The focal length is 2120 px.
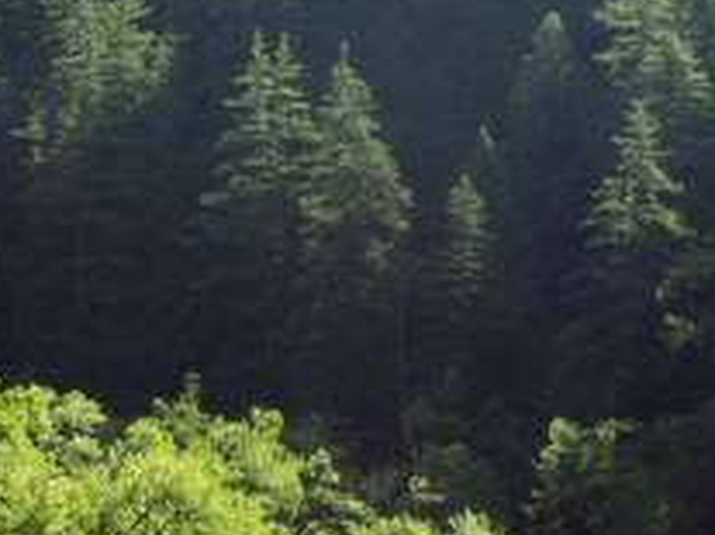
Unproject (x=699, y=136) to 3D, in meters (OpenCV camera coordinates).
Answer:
(11.74, -4.47, 73.47)

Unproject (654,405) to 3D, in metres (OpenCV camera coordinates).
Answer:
(9.71, 4.54, 69.33)

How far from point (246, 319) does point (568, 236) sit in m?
12.4

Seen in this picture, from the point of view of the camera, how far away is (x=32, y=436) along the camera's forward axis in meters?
61.6

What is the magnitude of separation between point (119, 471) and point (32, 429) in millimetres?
3626

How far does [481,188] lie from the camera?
264ft

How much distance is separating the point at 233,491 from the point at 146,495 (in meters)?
3.96

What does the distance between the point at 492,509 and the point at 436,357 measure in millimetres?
8849

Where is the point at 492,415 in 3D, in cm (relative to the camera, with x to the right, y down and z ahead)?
(455, 504, 7150)

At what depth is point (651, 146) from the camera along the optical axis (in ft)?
236

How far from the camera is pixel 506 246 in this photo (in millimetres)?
76845

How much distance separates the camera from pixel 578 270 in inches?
2887

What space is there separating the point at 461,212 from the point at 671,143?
7.69 meters

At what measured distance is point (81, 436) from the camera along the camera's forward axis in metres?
64.9

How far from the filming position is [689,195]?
72261mm

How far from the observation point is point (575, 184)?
78997 millimetres

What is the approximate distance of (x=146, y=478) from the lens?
59714mm

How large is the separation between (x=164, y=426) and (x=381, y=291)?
10.7 metres
